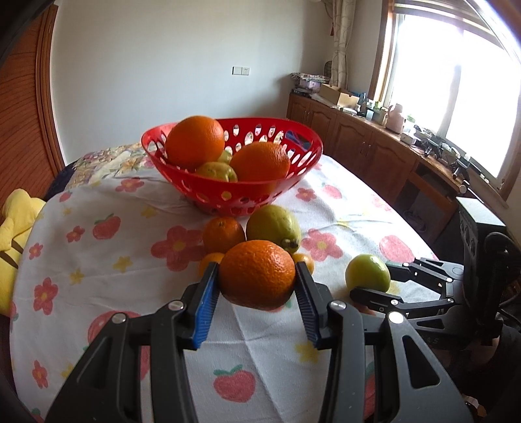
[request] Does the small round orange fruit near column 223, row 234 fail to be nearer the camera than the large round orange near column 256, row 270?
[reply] Yes
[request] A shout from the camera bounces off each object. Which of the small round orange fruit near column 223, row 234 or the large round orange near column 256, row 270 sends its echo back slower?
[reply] The small round orange fruit
